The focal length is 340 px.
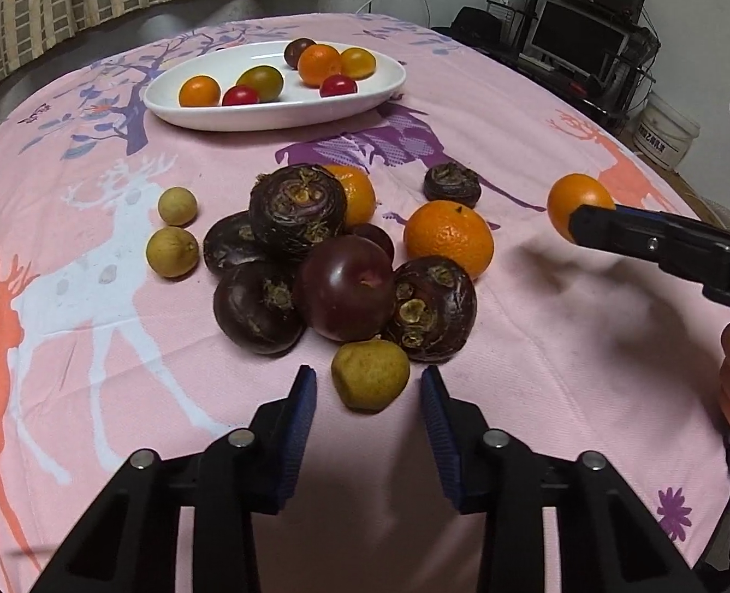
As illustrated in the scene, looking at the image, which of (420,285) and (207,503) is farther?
(420,285)

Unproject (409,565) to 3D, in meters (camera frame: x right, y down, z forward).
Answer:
(0.015, 0.095, 0.089)

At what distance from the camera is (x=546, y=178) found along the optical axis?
0.794 ft

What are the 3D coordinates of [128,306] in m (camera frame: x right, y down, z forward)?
(-0.116, 0.005, 0.136)

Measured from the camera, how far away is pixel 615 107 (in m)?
0.799

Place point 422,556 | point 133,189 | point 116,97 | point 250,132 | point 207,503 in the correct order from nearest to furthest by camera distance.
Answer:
point 207,503 → point 422,556 → point 133,189 → point 250,132 → point 116,97

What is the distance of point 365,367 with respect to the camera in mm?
111

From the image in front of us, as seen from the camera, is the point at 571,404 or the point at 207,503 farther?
the point at 571,404

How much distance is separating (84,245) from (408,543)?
0.231 meters

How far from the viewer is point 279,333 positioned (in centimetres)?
11.9

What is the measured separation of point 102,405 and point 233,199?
0.445 ft

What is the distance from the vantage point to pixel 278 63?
1.059 feet

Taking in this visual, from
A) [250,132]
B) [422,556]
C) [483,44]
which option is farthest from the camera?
[483,44]

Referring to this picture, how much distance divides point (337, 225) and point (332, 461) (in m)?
0.092

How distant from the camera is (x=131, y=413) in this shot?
4.25 inches

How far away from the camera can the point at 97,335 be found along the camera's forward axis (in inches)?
4.87

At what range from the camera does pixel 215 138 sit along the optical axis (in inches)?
8.56

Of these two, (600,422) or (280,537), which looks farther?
(600,422)

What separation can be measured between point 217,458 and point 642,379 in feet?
0.669

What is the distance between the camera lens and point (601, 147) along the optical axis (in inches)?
12.04

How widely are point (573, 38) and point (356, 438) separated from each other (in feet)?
5.415

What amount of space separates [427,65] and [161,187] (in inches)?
15.33

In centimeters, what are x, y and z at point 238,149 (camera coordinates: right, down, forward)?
(-9.0, -10.5, 21.2)
